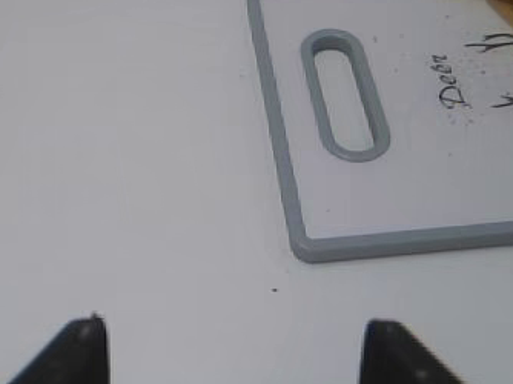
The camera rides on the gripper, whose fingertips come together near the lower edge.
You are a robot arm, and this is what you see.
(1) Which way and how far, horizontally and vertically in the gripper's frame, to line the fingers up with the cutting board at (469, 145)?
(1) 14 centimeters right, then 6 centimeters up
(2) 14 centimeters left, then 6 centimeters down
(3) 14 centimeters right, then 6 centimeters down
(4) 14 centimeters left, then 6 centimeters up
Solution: 3
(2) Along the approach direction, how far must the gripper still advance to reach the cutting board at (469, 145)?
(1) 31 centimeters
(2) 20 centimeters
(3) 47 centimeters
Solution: 1
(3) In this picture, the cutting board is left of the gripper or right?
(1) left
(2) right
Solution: 2
